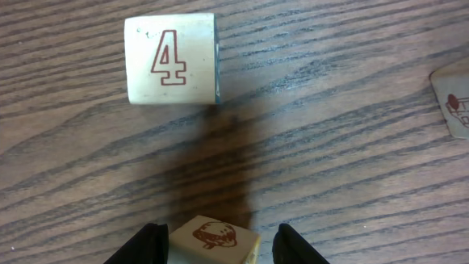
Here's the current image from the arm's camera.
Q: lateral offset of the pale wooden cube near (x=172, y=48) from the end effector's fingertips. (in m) left by 0.012 meters
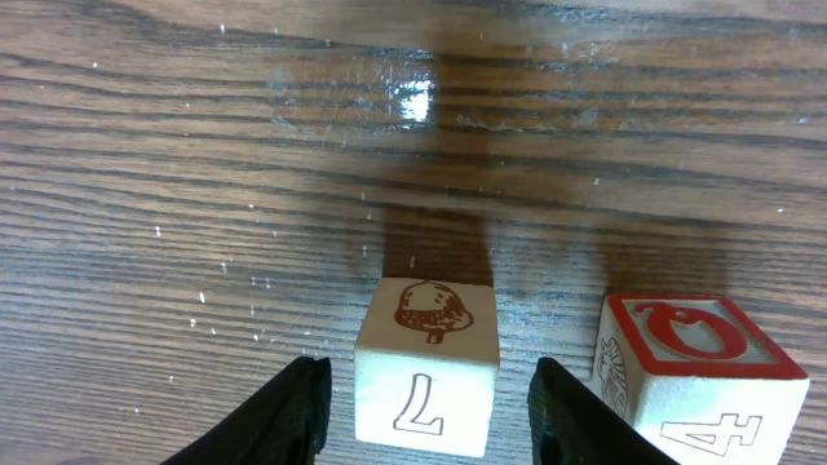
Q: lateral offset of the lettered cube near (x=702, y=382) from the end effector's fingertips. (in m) right by 0.056 meters
